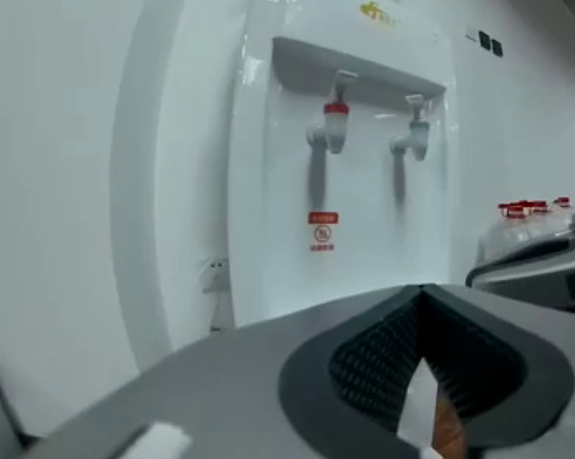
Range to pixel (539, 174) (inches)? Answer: ~37.6 in
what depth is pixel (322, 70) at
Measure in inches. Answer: ~9.9 in
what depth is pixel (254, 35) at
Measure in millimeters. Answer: ~210 mm
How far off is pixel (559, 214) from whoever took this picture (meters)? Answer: ~0.735 m
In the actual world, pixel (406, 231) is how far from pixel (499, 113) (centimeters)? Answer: ~114.8 cm
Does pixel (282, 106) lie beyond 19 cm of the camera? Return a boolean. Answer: true
